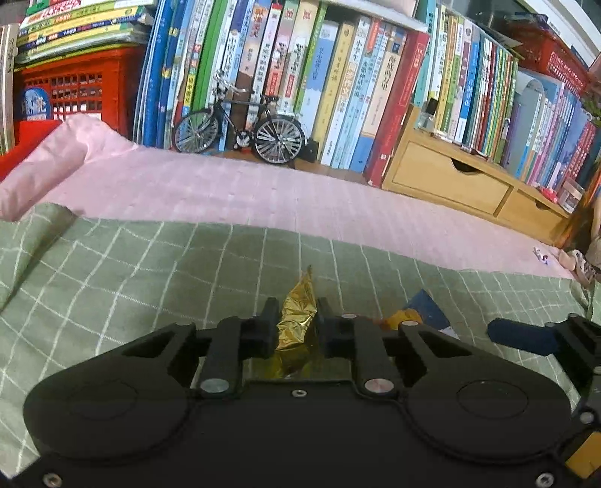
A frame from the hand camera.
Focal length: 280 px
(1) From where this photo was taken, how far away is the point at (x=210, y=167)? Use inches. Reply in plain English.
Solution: Seen from the camera, the point at (x=210, y=167) lies at a depth of 12.2 inches.
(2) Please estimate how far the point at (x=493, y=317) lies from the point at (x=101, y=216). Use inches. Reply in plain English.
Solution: The estimated distance from the point at (x=101, y=216) to the point at (x=493, y=317) is 14.8 inches.
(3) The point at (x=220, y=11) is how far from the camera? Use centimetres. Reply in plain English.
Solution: The camera sees the point at (x=220, y=11) at a depth of 24.3 centimetres.
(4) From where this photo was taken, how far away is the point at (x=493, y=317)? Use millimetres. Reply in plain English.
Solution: The z-distance from the camera to the point at (x=493, y=317) is 217 millimetres.
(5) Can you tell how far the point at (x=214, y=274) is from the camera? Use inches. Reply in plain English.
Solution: The range from the camera to the point at (x=214, y=274) is 7.4 inches.
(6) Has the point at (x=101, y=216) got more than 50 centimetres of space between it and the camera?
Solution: Nope
